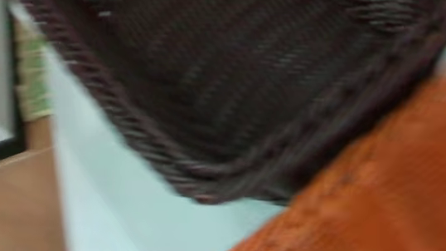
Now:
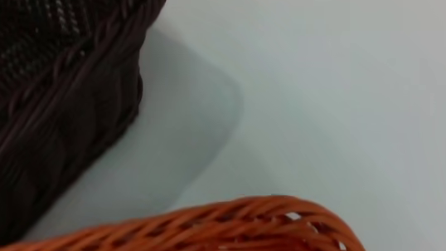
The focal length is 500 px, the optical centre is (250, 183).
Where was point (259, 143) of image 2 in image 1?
out of view
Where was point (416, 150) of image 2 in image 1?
out of view
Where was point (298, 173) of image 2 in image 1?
out of view
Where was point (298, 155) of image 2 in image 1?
out of view
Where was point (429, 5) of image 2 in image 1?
out of view
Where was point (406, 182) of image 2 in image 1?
out of view
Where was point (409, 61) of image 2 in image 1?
out of view
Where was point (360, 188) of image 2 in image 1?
out of view
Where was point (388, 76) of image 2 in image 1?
out of view
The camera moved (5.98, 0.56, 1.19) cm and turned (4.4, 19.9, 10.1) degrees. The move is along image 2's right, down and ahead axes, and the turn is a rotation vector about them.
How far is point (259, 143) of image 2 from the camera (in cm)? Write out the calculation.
In image 1: out of view, so can't triangulate
Depth ≈ 31.0 cm
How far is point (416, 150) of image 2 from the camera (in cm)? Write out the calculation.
In image 1: out of view, so can't triangulate
Depth ≈ 31.0 cm
